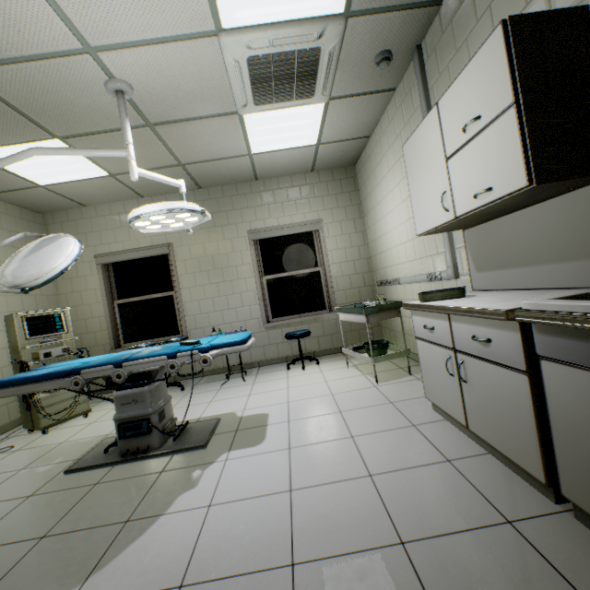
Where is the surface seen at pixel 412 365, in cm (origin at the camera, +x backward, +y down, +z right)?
(-389, 93, 155)

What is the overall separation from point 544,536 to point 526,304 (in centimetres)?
98

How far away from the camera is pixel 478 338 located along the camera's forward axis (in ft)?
5.56

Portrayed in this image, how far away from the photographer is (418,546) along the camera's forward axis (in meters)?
1.30

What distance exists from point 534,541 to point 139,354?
2781mm

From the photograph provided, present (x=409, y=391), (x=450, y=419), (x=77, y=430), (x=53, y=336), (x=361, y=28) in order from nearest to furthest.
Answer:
(x=450, y=419)
(x=361, y=28)
(x=409, y=391)
(x=77, y=430)
(x=53, y=336)

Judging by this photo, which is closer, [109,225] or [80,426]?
[80,426]

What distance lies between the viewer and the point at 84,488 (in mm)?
2232

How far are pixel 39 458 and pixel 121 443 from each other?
110 cm

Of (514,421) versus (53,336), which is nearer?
(514,421)

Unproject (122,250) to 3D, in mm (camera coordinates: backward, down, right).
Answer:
(-5199, -788, -3046)

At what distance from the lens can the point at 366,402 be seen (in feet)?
9.67

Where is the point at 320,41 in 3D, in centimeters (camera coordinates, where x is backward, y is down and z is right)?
(-245, -211, 21)

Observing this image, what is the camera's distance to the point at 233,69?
2.61 meters

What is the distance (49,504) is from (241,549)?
1.64m

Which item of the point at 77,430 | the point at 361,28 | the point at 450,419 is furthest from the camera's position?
the point at 77,430

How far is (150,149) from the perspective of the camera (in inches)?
147

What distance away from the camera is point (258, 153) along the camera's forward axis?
4.33 meters

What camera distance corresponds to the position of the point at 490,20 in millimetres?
1948

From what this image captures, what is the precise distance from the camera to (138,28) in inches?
84.9

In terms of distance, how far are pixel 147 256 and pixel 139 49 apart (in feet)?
11.2

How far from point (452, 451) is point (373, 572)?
40.0 inches

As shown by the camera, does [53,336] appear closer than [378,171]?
No
